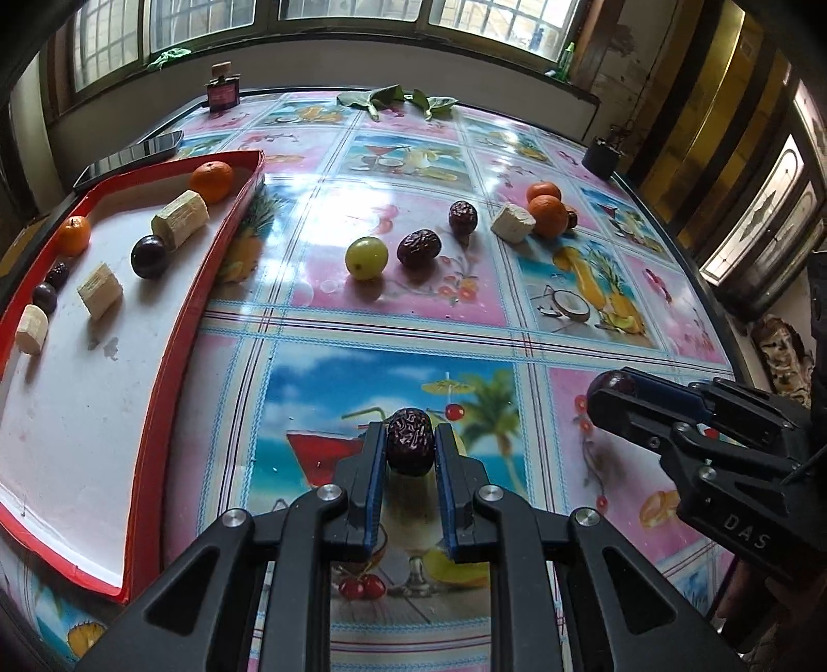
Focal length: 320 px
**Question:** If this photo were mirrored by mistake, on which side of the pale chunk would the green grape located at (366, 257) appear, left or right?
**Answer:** right

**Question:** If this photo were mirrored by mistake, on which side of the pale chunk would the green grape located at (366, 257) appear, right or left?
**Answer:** right

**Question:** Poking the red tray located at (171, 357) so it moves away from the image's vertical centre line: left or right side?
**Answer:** right

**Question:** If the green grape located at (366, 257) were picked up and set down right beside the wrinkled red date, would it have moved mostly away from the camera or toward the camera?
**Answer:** toward the camera

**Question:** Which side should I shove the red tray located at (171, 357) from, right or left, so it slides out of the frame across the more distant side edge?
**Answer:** left

